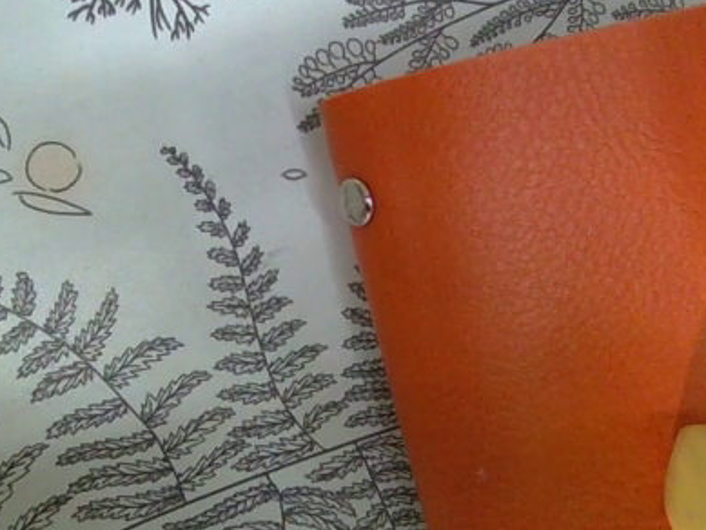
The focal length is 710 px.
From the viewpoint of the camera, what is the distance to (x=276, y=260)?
0.101 meters

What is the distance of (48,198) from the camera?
95 millimetres

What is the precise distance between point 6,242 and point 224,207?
30 mm

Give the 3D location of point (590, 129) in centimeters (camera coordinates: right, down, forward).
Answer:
(2.9, -1.7, 8.8)

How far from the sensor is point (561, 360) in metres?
0.091

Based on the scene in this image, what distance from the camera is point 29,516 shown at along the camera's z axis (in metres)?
0.097

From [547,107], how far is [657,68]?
0.048 ft

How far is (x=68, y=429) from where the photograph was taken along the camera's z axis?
9.7cm

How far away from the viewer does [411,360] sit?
0.310 feet

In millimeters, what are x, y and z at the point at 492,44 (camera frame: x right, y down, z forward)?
(21, -33, 104)

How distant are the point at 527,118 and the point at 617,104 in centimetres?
1.1

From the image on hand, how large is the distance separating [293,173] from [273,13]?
0.023m

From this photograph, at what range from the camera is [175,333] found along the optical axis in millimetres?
99

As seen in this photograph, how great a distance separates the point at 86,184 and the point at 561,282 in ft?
0.212

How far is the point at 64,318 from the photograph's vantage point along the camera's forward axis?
96mm

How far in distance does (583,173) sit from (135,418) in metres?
0.068

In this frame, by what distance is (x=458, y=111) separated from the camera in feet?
0.285

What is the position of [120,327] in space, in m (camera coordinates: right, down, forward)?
(-0.033, 0.009, 0.098)
